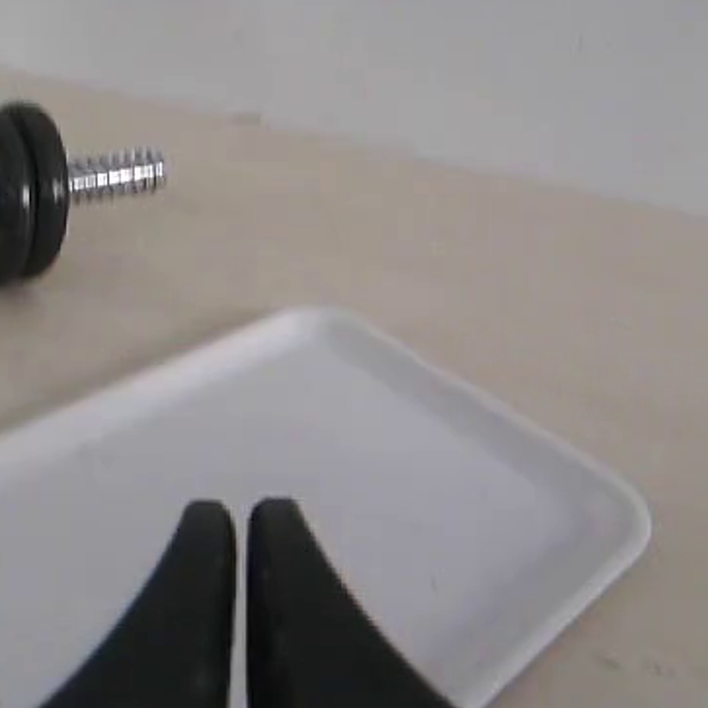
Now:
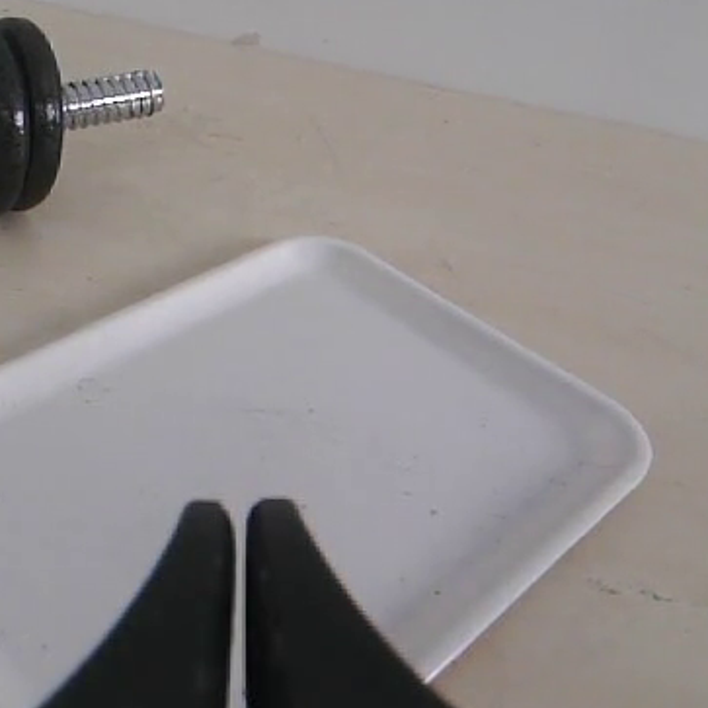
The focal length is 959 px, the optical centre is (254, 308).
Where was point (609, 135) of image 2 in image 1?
[600, 211]
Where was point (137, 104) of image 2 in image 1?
[140, 180]
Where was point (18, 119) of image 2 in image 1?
[24, 197]
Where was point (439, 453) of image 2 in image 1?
[439, 523]
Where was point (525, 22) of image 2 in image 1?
[516, 102]
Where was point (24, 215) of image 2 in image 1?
[28, 286]
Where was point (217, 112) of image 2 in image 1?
[217, 187]
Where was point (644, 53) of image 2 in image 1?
[632, 133]
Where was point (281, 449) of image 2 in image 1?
hidden
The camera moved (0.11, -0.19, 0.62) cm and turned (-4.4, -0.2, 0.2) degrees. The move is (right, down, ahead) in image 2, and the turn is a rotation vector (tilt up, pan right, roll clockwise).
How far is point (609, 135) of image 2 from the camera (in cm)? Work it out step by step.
In image 1: (600, 211)
Lens distortion: small
With the camera's turn undone = (600, 211) rotated by (4.4, 0.2, -0.2) degrees = (607, 134)
Disparity in x = 607 - 609 = -2 px, too small to triangulate
Estimated depth ≈ 62.4 cm
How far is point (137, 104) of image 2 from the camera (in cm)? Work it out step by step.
In image 1: (140, 180)
Lens distortion: small
With the camera's turn undone = (140, 180) rotated by (4.4, 0.2, -0.2) degrees = (141, 105)
Disparity in x = 141 - 137 = 4 px, too small to triangulate
Estimated depth ≈ 50.0 cm
